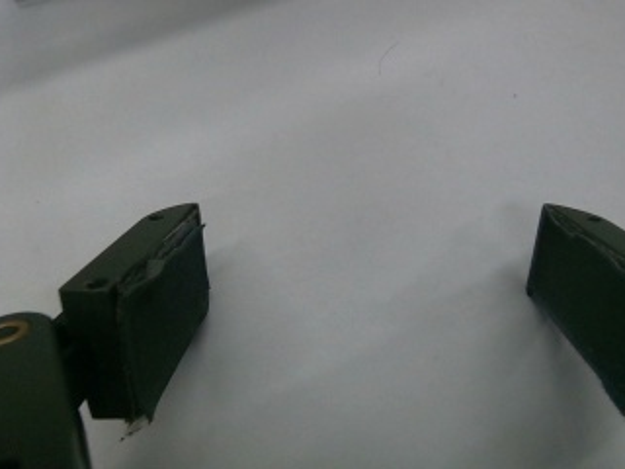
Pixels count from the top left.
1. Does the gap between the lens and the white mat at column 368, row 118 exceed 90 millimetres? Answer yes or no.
Yes.
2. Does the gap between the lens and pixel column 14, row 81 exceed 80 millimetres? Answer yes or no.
Yes.
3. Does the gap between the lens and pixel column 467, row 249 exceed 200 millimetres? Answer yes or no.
No.
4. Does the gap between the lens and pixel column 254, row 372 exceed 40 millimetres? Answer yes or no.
Yes.
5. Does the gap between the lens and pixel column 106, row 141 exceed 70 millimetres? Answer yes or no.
Yes.
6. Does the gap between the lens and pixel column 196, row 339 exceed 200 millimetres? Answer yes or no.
No.
